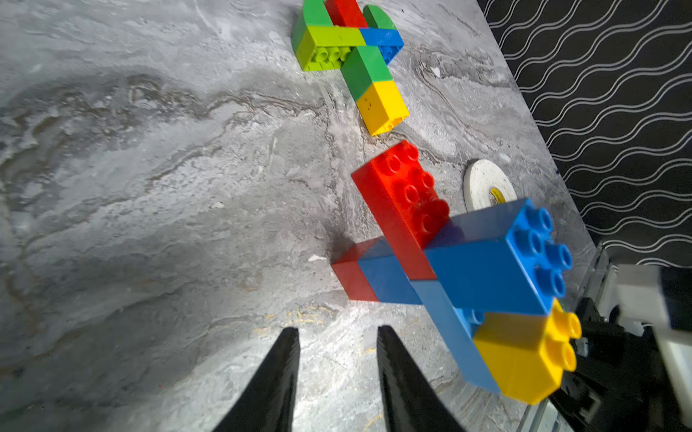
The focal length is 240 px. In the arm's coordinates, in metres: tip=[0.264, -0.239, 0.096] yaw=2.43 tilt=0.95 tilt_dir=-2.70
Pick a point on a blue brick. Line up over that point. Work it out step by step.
Blue brick: pixel (498, 263)
Where the gripper would land: (278, 326)
Gap right in the picture ≈ 0.046 m
Gap up in the picture ≈ 0.026 m
Picture right, in the arm's axes = (cos(yaw), sin(yaw)) = (cos(2.43), sin(2.43)) = (-0.757, 0.653)
Picture up, in the arm's axes = (-sin(yaw), cos(yaw)) = (-0.653, -0.757)
Move = gap right · picture right + gap up · picture up = 0.046 · (-0.757, 0.653) + 0.026 · (-0.653, -0.757) = (-0.052, 0.010) m
Goal = tip + move = (0.264, -0.239) + (-0.052, 0.010) = (0.212, -0.229) m
Length of the move = √((-0.052)² + 0.010²) = 0.053 m
Lined up before the move (within 0.02 m)? 0.053 ≥ 0.02, so no
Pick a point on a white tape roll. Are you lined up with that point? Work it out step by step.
White tape roll: pixel (488, 189)
Where the gripper would land: (278, 326)
Gap right in the picture ≈ 0.277 m
Gap up in the picture ≈ 0.150 m
Picture right, in the arm's axes = (cos(yaw), sin(yaw)) = (cos(2.43), sin(2.43)) = (-0.757, 0.653)
Picture up, in the arm's axes = (-sin(yaw), cos(yaw)) = (-0.653, -0.757)
Move = gap right · picture right + gap up · picture up = 0.277 · (-0.757, 0.653) + 0.150 · (-0.653, -0.757) = (-0.308, 0.067) m
Goal = tip + move = (0.264, -0.239) + (-0.308, 0.067) = (-0.044, -0.172) m
Length of the move = √((-0.308)² + 0.067²) = 0.315 m
Lined up (within 0.02 m)? 0.315 ≥ 0.02, so no
